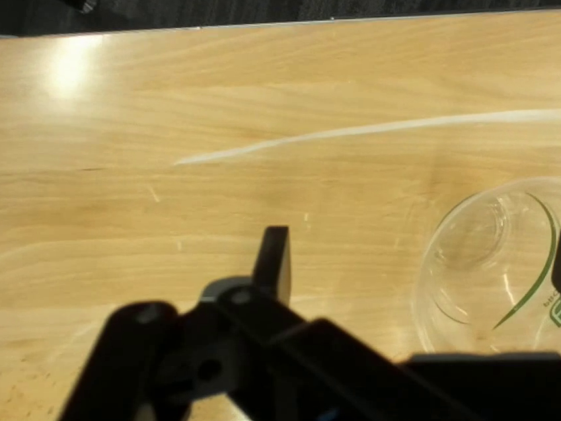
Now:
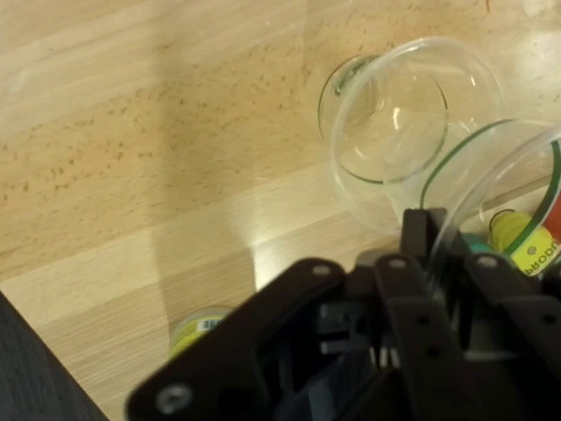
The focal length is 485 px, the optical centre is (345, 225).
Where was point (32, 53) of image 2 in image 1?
[105, 306]
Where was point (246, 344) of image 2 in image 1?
on the gripper
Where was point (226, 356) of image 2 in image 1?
on the gripper
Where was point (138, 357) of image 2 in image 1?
out of view
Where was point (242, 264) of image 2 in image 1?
out of view
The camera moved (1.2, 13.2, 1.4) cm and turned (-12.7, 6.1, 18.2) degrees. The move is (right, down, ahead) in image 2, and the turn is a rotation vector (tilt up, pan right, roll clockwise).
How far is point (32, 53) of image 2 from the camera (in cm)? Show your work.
Match in image 1: (105, 306)
Lens distortion: small
Corrected for the turn = (105, 306) rotated by (12.7, -6.1, -18.2) degrees = (68, 282)
Disparity in y = 282 − 53 = 229 px
Pixels from centre = 282 − 225 = 57 px
Depth = (focal length × move down − pixels from centre × move ahead) ÷ disparity = (485 × 13.2 − 57 × 1.4) ÷ 229 = (6402 − 79.8) ÷ 229 = 6322.2 ÷ 229 = 27.6 cm
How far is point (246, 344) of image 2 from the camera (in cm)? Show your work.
Match in image 1: it moves with the camera, so can't triangulate
Depth by eye ≈ 9.4 cm
